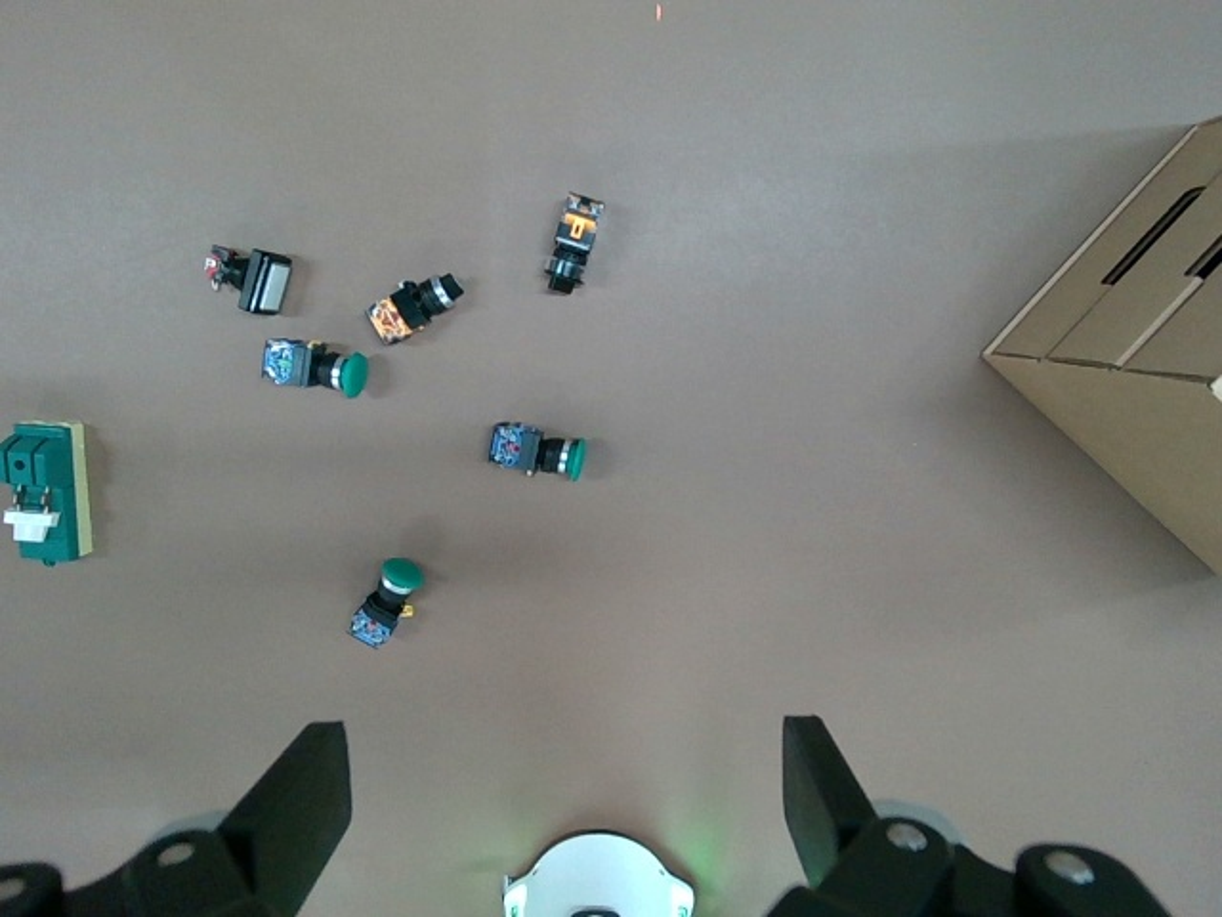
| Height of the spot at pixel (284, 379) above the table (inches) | 1.1 |
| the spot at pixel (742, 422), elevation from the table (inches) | 0.0 |
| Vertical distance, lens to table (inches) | 25.0 |
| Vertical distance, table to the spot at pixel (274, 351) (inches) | 1.1 |
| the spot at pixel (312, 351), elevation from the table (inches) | 1.0 |
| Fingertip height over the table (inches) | 19.2 |
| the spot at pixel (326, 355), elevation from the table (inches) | 0.8 |
